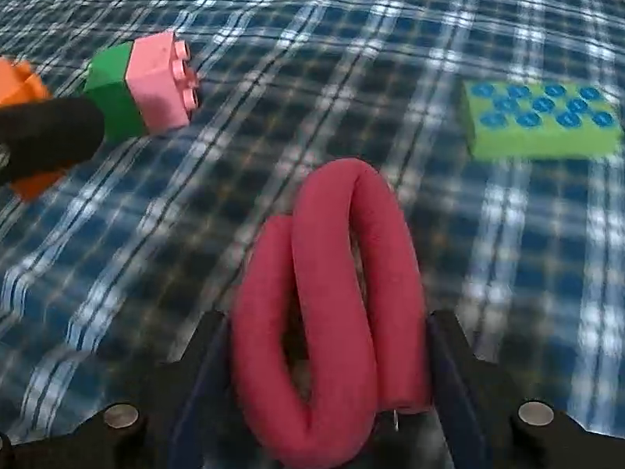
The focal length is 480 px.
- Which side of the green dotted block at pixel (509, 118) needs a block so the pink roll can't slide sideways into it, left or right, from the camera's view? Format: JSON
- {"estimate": "left"}
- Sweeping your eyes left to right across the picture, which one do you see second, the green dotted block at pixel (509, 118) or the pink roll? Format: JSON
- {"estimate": "the green dotted block"}
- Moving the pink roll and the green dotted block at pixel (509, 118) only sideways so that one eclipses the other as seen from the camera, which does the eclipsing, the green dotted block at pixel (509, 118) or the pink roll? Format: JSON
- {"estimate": "the pink roll"}
